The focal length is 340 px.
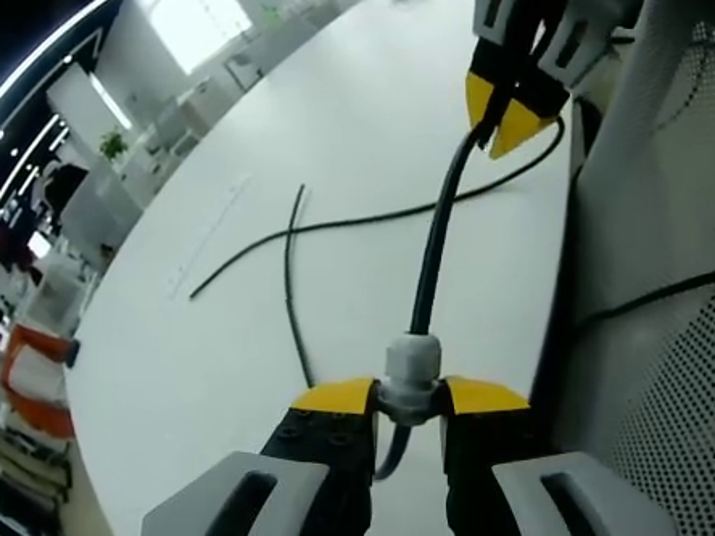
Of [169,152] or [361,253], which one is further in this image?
[169,152]

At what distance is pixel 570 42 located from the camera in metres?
0.107

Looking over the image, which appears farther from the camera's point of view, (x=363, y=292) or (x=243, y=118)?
(x=243, y=118)

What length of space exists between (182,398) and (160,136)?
2.809 m

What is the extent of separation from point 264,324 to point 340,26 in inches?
53.50

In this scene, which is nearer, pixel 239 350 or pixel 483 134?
pixel 483 134

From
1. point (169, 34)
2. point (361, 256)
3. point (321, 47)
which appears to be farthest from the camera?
point (169, 34)

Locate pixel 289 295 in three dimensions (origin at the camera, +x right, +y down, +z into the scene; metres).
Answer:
(-0.081, 0.033, 0.394)

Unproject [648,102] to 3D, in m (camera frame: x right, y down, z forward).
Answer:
(0.185, -0.102, 0.139)

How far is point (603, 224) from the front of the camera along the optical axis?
21.9 centimetres

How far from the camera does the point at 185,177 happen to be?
3.012 ft

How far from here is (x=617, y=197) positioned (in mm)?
198

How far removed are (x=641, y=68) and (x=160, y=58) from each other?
4985 millimetres

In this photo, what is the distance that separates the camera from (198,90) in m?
2.692

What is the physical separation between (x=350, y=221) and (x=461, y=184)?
0.459ft

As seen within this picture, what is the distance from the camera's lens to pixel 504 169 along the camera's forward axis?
0.335 m

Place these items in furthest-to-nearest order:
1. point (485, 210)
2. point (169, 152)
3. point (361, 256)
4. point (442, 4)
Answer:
point (169, 152) → point (442, 4) → point (361, 256) → point (485, 210)

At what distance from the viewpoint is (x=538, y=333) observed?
232mm

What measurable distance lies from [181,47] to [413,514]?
178.48 inches

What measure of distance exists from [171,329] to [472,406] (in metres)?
0.537

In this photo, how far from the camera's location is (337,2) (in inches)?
78.18

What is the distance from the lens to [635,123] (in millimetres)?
159

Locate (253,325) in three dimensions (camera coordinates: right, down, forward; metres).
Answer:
(-0.128, 0.073, 0.401)
